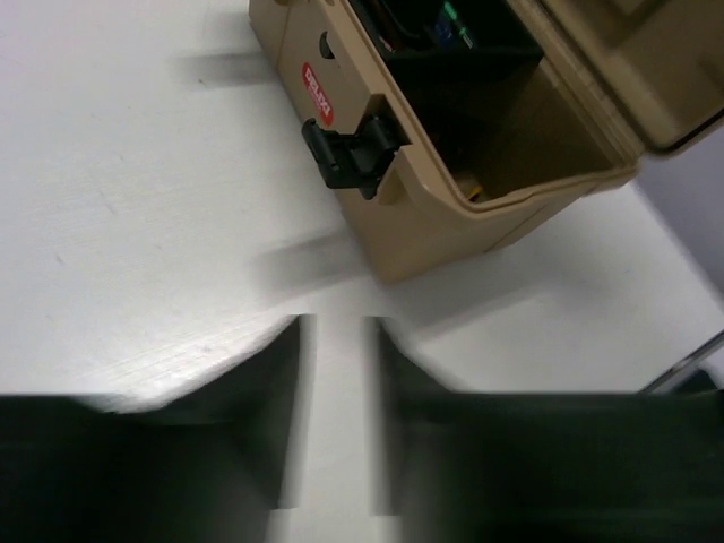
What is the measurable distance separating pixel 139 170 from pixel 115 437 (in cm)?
46.0

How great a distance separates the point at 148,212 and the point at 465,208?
0.29 metres

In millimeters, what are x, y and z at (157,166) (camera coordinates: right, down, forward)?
(-196, -109, 442)

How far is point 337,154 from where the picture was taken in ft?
1.16

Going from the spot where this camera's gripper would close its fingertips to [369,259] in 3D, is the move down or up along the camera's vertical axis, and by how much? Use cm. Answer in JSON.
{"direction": "up", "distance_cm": 3.4}

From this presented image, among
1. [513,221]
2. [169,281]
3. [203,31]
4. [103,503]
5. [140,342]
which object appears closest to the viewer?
[103,503]

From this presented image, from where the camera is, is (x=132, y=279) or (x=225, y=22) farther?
(x=225, y=22)

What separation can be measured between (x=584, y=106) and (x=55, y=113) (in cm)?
51.7

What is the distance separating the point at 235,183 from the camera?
1.517 ft

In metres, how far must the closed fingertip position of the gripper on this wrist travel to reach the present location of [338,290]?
0.30

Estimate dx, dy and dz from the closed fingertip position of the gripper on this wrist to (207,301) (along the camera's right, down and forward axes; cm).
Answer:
(-12.6, 0.6, 25.1)

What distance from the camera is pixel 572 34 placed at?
1.469 feet

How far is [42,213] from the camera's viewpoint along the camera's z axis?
15.21 inches

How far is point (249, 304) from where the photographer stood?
1.351 feet

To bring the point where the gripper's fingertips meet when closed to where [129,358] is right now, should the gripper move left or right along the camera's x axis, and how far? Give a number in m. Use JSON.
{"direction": "left", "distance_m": 0.177}

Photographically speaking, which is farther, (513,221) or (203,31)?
(203,31)

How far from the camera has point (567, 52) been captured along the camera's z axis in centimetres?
44.6

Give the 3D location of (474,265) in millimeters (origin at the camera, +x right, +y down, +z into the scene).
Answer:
(141, -12, 518)

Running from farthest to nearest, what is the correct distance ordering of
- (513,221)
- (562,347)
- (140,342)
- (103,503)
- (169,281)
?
(562,347)
(513,221)
(169,281)
(140,342)
(103,503)

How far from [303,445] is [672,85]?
48.5 cm

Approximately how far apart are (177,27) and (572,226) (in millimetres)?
569

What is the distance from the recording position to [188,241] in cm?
41.9

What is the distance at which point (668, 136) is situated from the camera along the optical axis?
39.4 cm

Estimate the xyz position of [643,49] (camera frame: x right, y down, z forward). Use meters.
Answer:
(0.275, -0.215, 0.417)

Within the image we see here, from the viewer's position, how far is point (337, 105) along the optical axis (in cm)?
42.9

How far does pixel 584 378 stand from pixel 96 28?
674mm
